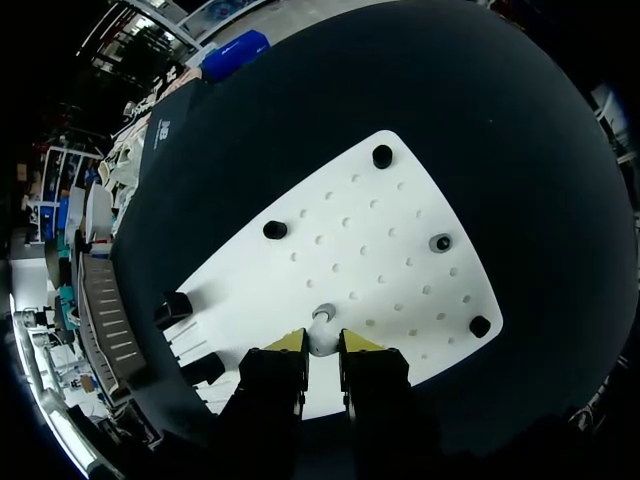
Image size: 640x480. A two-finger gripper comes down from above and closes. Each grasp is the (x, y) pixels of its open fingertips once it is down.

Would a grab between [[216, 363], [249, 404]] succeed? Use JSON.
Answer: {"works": false, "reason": "finger_hits_object"}

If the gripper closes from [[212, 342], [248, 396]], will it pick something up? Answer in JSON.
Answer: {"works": false, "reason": "slips"}

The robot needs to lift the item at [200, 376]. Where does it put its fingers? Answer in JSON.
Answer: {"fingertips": [[195, 346], [222, 388]]}

